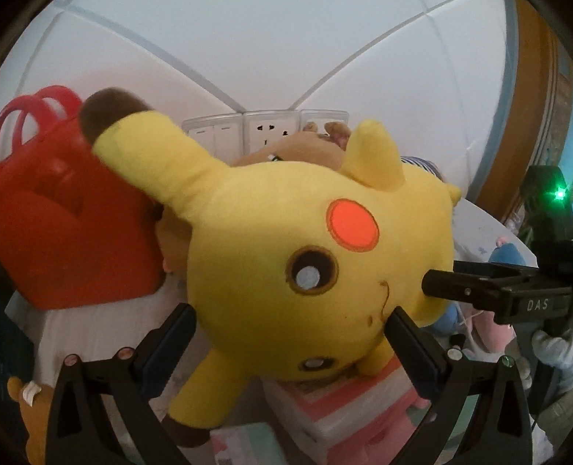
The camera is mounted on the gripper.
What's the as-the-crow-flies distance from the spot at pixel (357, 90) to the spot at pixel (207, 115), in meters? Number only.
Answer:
0.243
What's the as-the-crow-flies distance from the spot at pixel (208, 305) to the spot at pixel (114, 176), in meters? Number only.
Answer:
0.160
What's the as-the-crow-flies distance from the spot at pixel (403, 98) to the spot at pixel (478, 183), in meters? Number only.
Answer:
0.522
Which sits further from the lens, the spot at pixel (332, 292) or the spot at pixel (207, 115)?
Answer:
spot at pixel (207, 115)
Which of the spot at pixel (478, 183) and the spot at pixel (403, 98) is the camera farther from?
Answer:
spot at pixel (478, 183)
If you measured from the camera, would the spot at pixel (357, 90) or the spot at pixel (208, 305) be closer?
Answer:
spot at pixel (208, 305)
